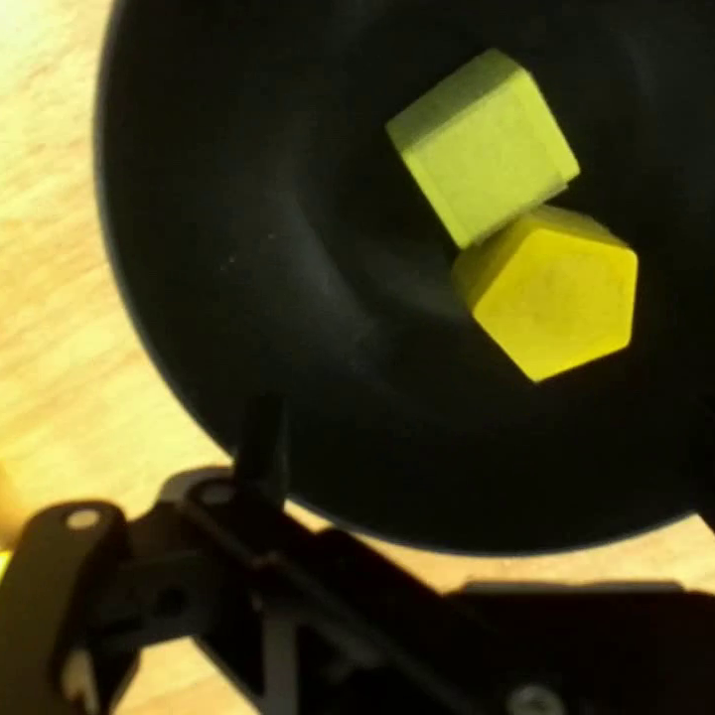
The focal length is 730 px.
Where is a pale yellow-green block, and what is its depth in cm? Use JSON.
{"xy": [477, 137], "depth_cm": 16.6}
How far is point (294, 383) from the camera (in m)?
0.191
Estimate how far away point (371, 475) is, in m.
0.187
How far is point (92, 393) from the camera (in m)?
0.234
